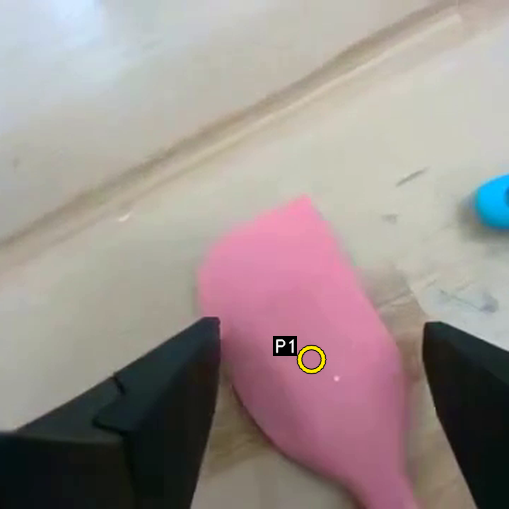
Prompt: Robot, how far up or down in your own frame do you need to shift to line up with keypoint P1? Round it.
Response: 1 centimetre down

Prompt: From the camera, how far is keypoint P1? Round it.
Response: about 12 centimetres

